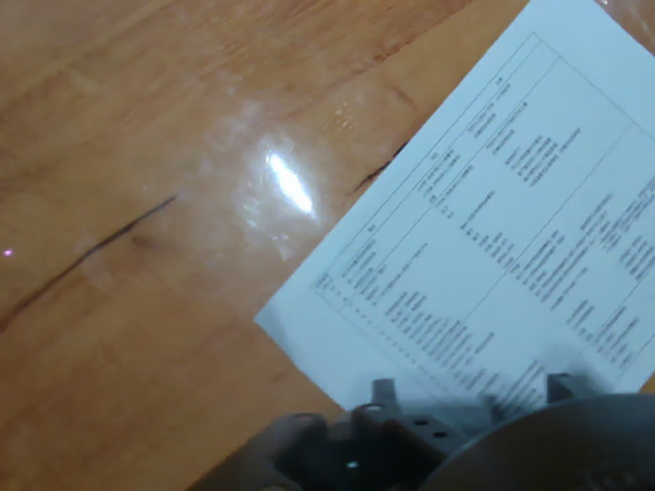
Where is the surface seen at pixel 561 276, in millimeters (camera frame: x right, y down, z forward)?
(147, 19, 381)

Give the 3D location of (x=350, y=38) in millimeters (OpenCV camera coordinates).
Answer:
(14, -130, 390)

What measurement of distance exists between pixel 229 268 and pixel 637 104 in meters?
0.280

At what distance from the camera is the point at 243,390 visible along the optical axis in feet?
1.236

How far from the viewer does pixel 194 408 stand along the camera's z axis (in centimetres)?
37.6

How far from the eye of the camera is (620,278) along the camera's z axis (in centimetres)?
38.2

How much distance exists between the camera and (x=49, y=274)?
38.0 cm

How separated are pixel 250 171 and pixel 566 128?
0.664ft

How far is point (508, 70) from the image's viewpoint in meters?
0.389

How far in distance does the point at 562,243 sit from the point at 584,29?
0.459 feet

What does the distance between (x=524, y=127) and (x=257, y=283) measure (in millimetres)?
195

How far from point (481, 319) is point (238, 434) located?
0.164 meters

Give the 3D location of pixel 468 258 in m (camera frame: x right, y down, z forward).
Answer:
(0.089, 0.008, 0.382)

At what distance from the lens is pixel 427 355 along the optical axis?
37.8 centimetres

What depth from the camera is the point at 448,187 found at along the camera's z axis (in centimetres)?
38.5

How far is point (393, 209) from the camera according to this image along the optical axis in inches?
15.09

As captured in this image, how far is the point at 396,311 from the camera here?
380 mm

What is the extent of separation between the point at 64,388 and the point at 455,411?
234mm
